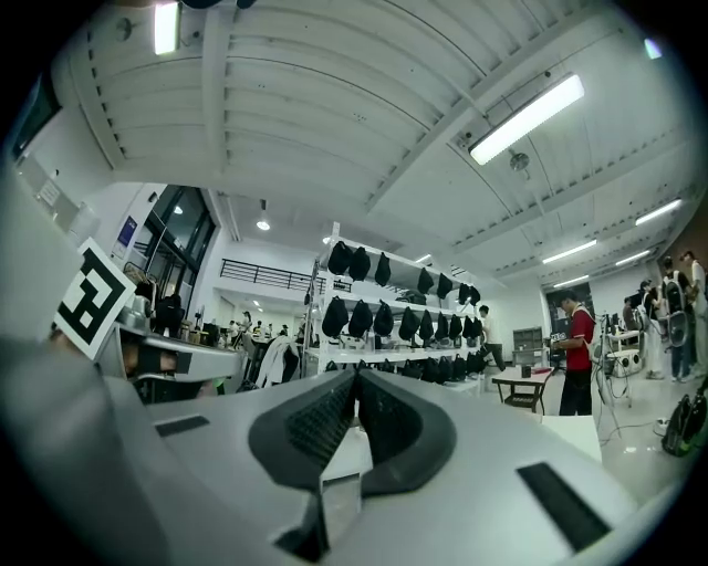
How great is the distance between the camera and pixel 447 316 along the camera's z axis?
158.7 cm

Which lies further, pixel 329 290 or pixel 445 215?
pixel 445 215

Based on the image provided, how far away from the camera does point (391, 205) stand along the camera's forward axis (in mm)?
2126

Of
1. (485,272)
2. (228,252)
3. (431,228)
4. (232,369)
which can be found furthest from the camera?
(228,252)

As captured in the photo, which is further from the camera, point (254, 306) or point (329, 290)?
point (254, 306)

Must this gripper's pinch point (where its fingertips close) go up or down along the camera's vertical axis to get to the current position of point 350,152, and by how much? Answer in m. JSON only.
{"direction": "up", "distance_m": 1.435}

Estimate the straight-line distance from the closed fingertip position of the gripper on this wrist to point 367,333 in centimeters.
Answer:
107.4

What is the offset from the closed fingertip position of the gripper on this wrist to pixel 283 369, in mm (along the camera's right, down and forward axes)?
(-554, 565, 1015)

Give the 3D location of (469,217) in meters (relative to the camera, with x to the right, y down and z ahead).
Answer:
(1.689, -1.076, 2.146)

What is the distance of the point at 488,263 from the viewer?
3371 mm

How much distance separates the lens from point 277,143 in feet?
4.140

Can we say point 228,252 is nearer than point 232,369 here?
No

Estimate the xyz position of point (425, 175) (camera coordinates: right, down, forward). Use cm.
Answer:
(76.3, -128.5, 161.0)

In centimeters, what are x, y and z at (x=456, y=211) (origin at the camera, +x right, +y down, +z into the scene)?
(141.9, -110.6, 208.9)

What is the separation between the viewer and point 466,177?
5.002 ft

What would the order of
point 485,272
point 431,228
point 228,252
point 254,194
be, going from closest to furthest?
point 254,194
point 431,228
point 485,272
point 228,252

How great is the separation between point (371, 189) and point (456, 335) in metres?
1.937

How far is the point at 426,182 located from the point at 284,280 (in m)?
6.091

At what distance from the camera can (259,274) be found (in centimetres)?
604.4

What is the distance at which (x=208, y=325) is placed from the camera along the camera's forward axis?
4512 mm

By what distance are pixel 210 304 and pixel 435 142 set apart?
7501 millimetres

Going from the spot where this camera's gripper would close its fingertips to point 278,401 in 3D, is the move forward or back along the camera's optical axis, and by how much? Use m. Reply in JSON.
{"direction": "back", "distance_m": 0.047}

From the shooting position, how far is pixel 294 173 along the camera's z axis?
1.640 meters

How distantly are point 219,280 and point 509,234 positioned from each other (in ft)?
28.592

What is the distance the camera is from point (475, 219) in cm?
215.9

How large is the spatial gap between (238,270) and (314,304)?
6135mm

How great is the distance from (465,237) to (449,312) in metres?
1.839
